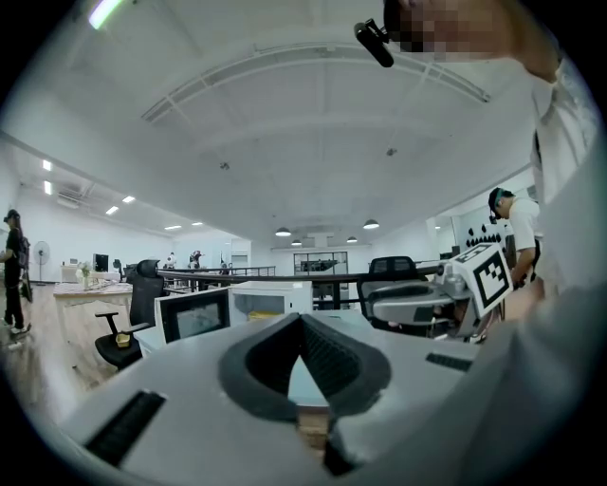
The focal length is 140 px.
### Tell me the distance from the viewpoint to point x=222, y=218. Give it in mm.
3556 mm

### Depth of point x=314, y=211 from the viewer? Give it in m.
5.518 m

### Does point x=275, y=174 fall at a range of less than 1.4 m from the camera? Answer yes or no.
no

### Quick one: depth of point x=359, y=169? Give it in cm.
335.4 cm

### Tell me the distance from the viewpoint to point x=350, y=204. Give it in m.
5.004 m

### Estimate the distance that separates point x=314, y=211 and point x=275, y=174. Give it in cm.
238.7 cm

